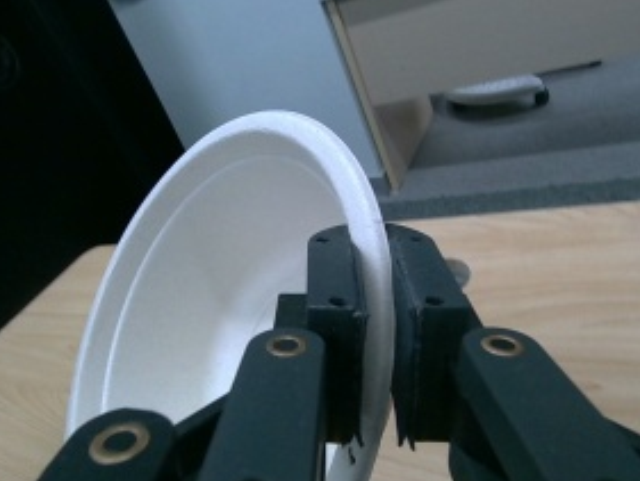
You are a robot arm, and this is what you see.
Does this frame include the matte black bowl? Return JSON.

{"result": false}

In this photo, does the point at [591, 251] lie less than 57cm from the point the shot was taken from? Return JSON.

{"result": true}

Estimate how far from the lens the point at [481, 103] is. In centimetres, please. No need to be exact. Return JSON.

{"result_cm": 192}

